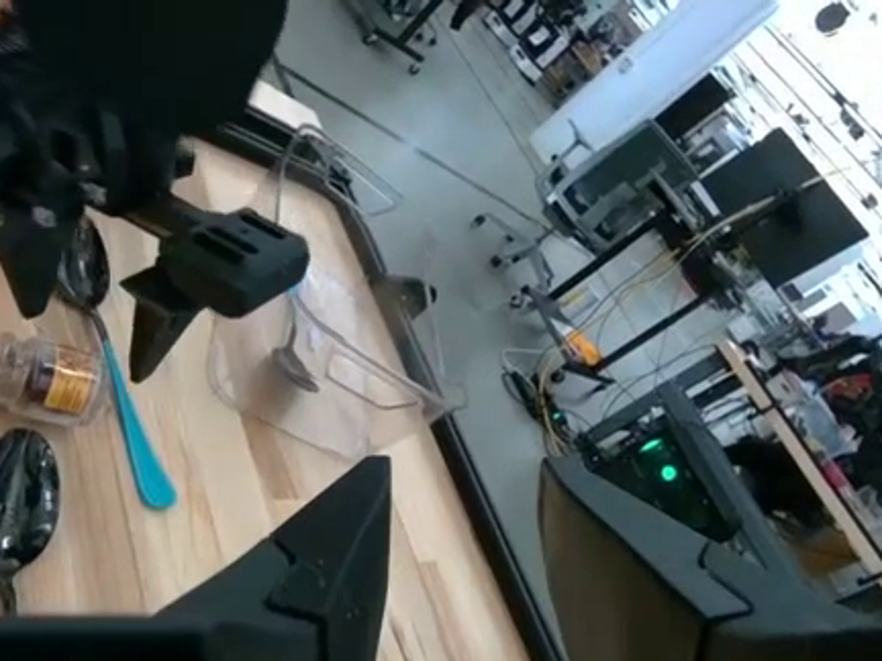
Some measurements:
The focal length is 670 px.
Would cropping away the left half of the photo leave the dark spoon @ (11, 492) in it?
=> No.
Quick one, camera's view: which side of the dark spoon @ (11, 492) is farther from the gripper, right or left?
=> Left.
To measure how far the small jar @ (43, 376) is from the gripper, holding the tape's zero end at the small jar @ (43, 376), which way would the tape run as seen from the camera, left or right?
=> Right.
